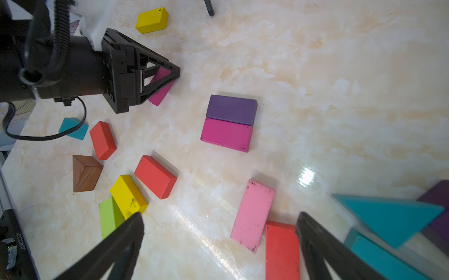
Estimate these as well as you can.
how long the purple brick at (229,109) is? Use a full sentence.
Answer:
At full length, the purple brick at (229,109) measures close to 6 cm.
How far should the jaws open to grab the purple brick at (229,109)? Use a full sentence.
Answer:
A gripper closing on the purple brick at (229,109) needs an opening of about 3 cm.
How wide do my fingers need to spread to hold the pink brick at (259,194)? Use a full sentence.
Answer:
Width-wise, the pink brick at (259,194) comes in at 3 cm.
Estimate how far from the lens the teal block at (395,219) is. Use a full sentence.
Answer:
Looking through the camera, the teal block at (395,219) is about 11 cm away.
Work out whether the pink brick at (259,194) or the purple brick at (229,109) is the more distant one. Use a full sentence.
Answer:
Between the purple brick at (229,109) and the pink brick at (259,194), the one that lies farther from the camera is the purple brick.
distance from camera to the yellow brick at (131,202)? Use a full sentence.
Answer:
The camera sees the yellow brick at (131,202) at a depth of 22 cm.
